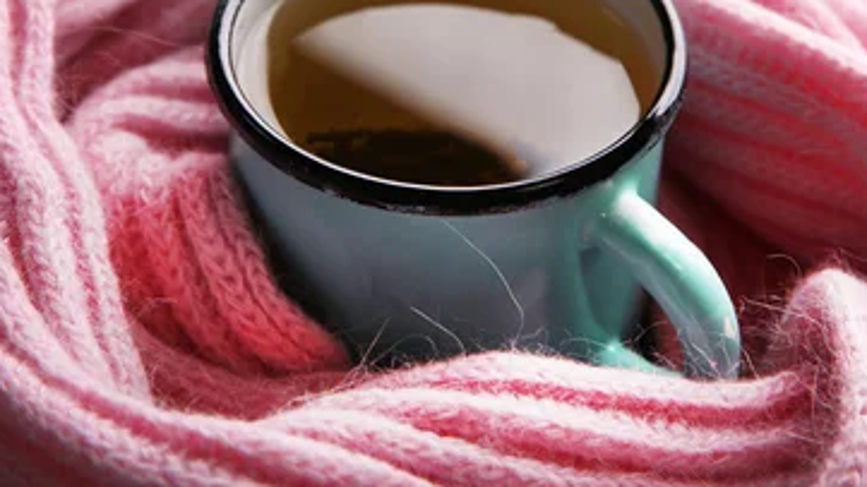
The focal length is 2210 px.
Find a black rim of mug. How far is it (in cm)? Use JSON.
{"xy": [404, 190], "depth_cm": 35.6}
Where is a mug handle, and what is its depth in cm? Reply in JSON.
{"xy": [671, 286], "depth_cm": 36.6}
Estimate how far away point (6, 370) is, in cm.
35.6
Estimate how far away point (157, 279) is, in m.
0.398
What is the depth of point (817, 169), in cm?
41.7
